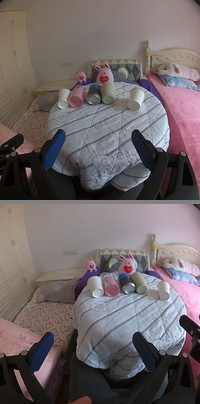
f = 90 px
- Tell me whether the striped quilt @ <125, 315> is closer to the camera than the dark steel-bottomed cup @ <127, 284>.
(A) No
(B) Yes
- B
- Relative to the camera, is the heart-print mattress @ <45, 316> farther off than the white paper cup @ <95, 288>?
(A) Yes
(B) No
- A
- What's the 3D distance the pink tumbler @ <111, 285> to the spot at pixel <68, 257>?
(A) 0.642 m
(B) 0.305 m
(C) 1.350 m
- C
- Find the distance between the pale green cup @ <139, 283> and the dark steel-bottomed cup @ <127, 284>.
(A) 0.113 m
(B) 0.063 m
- B
